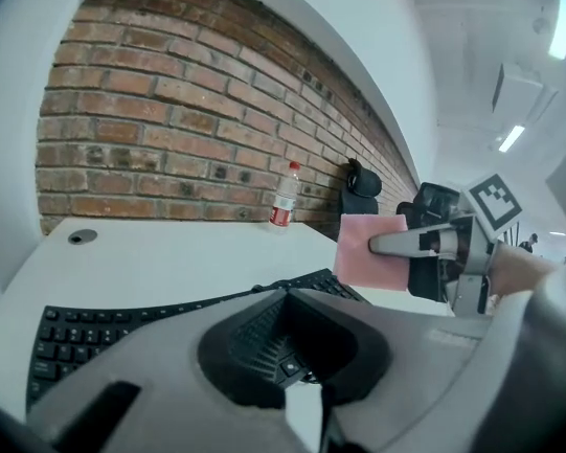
(1) depth check: the spot at (387, 240) beyond the spot at (241, 317)?
Solution: yes
(2) depth check: the spot at (370, 278) beyond the spot at (174, 230)?
Solution: no
(3) depth check: the spot at (382, 208) beyond the spot at (223, 255)?
Solution: yes
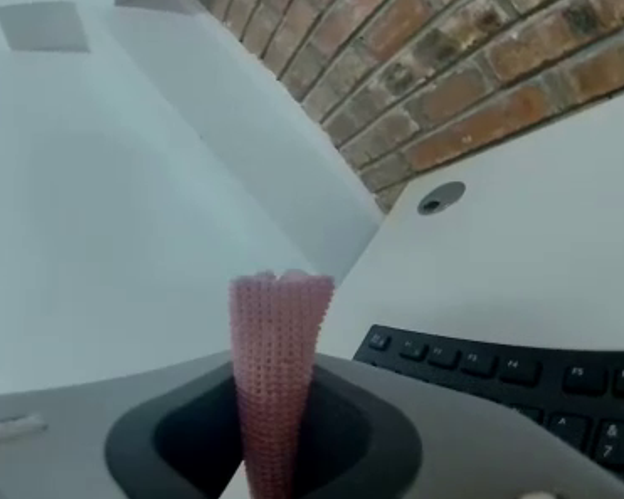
(4) depth check: the spot at (175, 47) beyond the spot at (248, 447)?
Solution: yes
